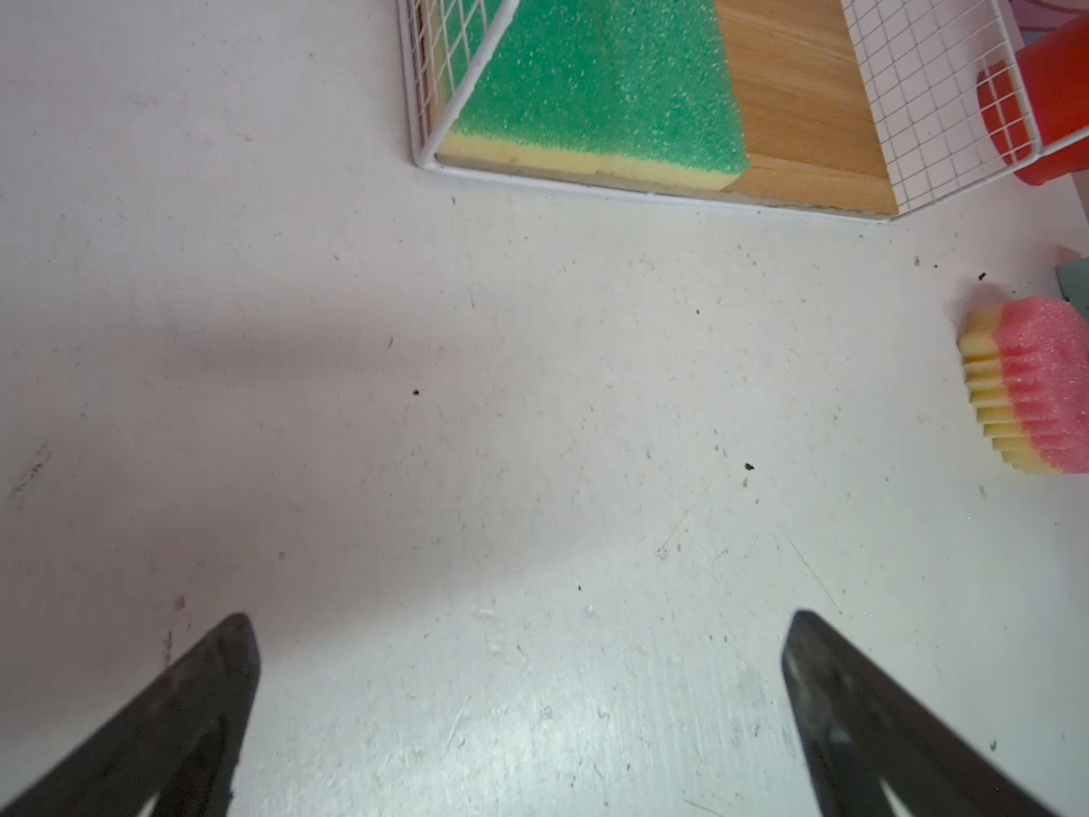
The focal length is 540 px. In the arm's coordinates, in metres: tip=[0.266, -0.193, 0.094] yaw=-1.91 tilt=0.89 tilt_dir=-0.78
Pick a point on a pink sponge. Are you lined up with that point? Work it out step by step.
Pink sponge: pixel (1053, 420)
Going straight down, the gripper lands at: (394, 595)
Gap right in the image ~ 0.381 m
Gap up in the image ~ 0.074 m
Image right, in the arm's axes = (cos(yaw), sin(yaw)) = (cos(-1.91), sin(-1.91)) = (-0.333, -0.943)
Image up, in the arm's axes = (-sin(yaw), cos(yaw)) = (0.943, -0.333)
Move = gap right * image right + gap up * image up = 0.381 * (-0.333, -0.943) + 0.074 * (0.943, -0.333) = (-0.057, -0.384) m
Target = tip + move = (0.266, -0.193) + (-0.057, -0.384) = (0.209, -0.577) m
Distance to move = sqrt((-0.057)**2 + (-0.384)**2) = 0.388 m
Lined up (within 0.02 m)? 0.388 >= 0.02, so no
